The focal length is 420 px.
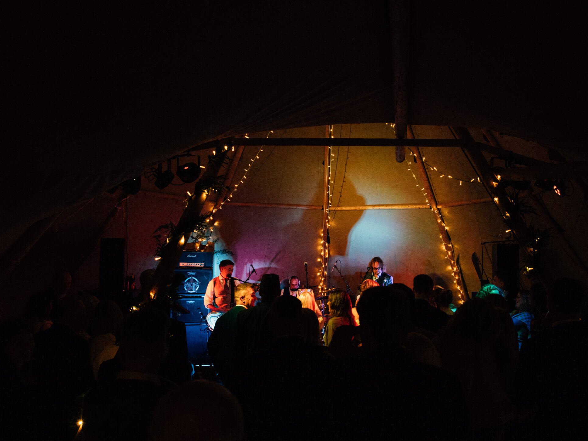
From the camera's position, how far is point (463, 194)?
8907 millimetres

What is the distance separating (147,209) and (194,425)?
8144mm

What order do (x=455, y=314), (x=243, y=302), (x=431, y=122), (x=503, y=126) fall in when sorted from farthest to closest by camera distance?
(x=243, y=302)
(x=431, y=122)
(x=503, y=126)
(x=455, y=314)

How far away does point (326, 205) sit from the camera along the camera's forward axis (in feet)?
32.6

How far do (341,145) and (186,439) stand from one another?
457 cm

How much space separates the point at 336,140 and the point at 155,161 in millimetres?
2927

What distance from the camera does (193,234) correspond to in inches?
351

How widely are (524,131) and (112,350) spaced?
3.70 metres

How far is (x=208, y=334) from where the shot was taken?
7.37 meters

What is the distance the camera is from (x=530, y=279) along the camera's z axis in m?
6.10

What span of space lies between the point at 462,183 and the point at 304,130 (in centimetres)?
378

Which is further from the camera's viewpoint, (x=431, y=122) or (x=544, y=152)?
(x=544, y=152)

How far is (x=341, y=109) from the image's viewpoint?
4.22 metres

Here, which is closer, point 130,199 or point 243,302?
point 243,302

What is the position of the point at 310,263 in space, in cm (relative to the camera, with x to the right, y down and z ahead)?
(42, 104, 1026)

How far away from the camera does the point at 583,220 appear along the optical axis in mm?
6403

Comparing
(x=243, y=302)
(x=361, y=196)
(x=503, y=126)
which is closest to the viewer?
(x=503, y=126)

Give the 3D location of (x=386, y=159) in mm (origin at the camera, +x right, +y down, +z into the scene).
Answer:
(2072, -1375, 9297)

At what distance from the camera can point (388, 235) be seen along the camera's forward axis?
33.0ft

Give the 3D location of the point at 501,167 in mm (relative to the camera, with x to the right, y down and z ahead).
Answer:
(2707, -691, 5325)

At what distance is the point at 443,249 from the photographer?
966 centimetres

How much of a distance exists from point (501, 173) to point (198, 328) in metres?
5.19

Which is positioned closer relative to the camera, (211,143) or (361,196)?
(211,143)
